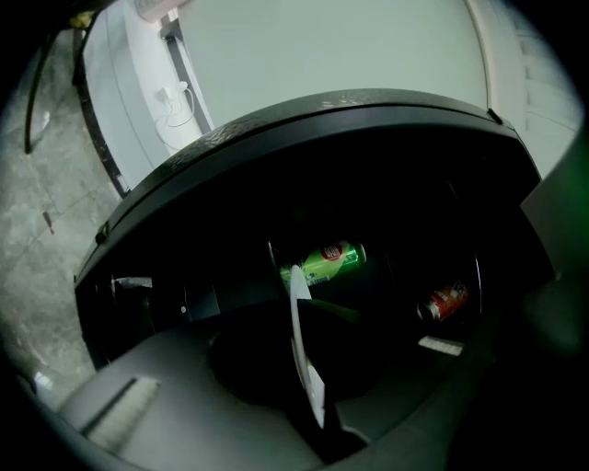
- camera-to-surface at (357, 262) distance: 22 cm
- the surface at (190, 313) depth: 33 cm
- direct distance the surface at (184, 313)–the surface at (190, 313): 2 cm
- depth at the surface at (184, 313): 32 cm
